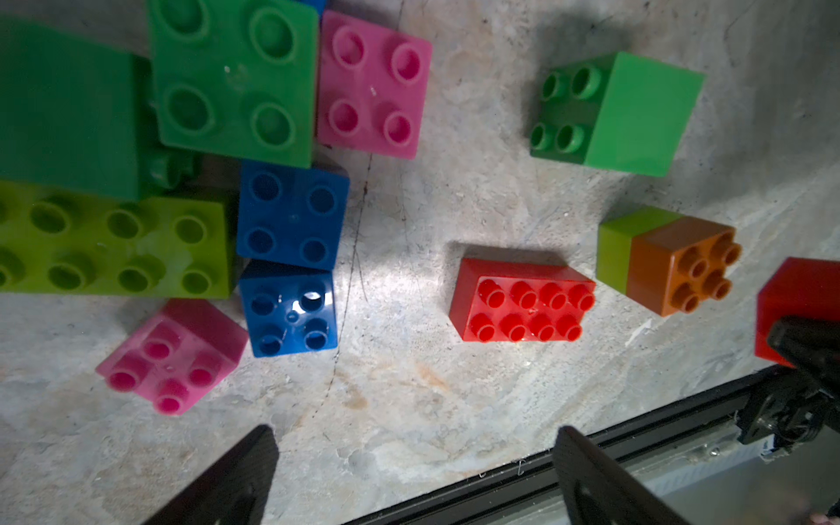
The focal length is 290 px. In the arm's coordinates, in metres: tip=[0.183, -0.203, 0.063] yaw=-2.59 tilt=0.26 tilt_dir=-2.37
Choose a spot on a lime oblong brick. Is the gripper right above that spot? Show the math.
Lime oblong brick: at (80, 243)
Where the gripper would land: (385, 327)
Error right in the picture ~ -0.089 m
Error up in the picture ~ 0.057 m
Picture right, in the arm's axes = (cos(yaw), sin(yaw)) = (cos(-2.59), sin(-2.59)) = (-0.852, -0.524)
Picture up, in the arm's axes = (-sin(yaw), cos(yaw)) = (0.524, -0.852)
Move = error right * picture right + error up * picture up = -0.089 * (-0.852, -0.524) + 0.057 * (0.524, -0.852) = (0.106, -0.002) m
Target = tip + move = (0.183, -0.203) + (0.106, -0.002) = (0.289, -0.205) m
Distance to move = sqrt(0.106**2 + (-0.002)**2) = 0.106 m
Lined up (within 0.02 m)? 0.106 >= 0.02, so no
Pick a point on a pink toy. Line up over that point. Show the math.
Pink toy: at (176, 358)
Where the gripper would land: (385, 327)
Error right in the picture ~ -0.078 m
Error up in the picture ~ 0.014 m, after correcting for the viewing angle (in raw pixels, the point is below the landing spot)
Picture right, in the arm's axes = (cos(yaw), sin(yaw)) = (cos(-2.59), sin(-2.59)) = (-0.852, -0.524)
Picture up, in the arm's axes = (-sin(yaw), cos(yaw)) = (0.524, -0.852)
Move = error right * picture right + error up * picture up = -0.078 * (-0.852, -0.524) + 0.014 * (0.524, -0.852) = (0.074, 0.029) m
Target = tip + move = (0.183, -0.203) + (0.074, 0.029) = (0.257, -0.174) m
Distance to move = sqrt(0.074**2 + 0.029**2) = 0.079 m
Lined up before the move (within 0.02 m)? 0.079 >= 0.02, so no
